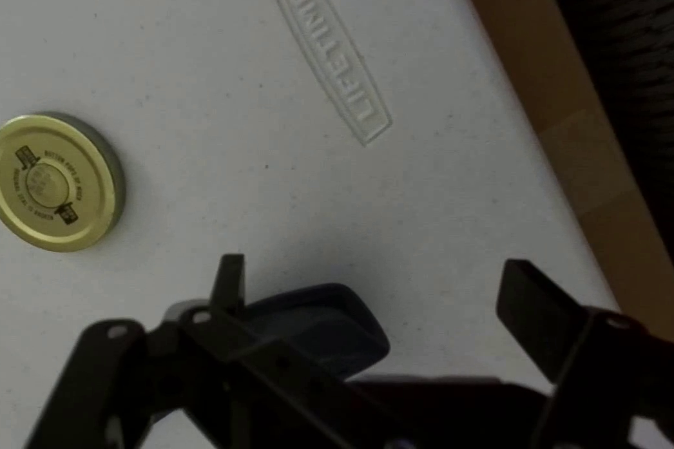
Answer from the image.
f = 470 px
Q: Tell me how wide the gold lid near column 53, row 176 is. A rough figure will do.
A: 7 cm
